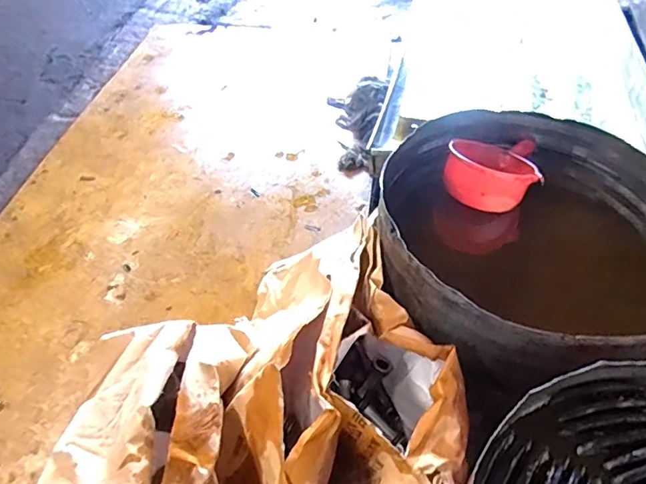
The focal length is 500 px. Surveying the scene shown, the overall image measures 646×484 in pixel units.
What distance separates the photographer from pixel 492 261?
1.053m

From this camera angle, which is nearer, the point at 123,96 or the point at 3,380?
the point at 3,380

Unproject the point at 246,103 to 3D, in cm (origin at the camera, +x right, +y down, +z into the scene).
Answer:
(-24.7, -45.2, 163.2)

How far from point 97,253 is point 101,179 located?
0.893ft

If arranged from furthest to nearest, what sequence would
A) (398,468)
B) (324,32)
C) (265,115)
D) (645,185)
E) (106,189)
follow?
(324,32) > (265,115) > (106,189) > (645,185) > (398,468)

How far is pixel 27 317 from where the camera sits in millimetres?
1146

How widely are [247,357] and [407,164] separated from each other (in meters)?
0.477

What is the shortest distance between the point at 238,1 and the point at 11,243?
1226 millimetres

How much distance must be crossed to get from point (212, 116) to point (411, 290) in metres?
1.054

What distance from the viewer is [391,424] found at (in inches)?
35.93

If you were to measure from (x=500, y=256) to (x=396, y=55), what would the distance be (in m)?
0.901

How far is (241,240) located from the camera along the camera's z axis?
1249 mm

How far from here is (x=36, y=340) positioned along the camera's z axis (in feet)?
3.662

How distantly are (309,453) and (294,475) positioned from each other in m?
0.032

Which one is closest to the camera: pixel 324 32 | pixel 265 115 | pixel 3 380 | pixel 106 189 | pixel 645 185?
pixel 645 185

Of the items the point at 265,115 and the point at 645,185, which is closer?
the point at 645,185

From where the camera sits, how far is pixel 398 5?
1.903m

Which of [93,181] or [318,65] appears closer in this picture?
[93,181]

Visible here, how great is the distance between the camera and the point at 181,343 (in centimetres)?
85.0

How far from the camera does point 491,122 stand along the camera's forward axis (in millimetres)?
997

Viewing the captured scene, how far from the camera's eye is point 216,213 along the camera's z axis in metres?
1.315

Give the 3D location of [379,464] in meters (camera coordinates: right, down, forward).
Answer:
(0.080, 0.316, 0.709)

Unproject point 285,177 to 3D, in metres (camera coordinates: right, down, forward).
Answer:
(-0.103, -0.179, 1.381)
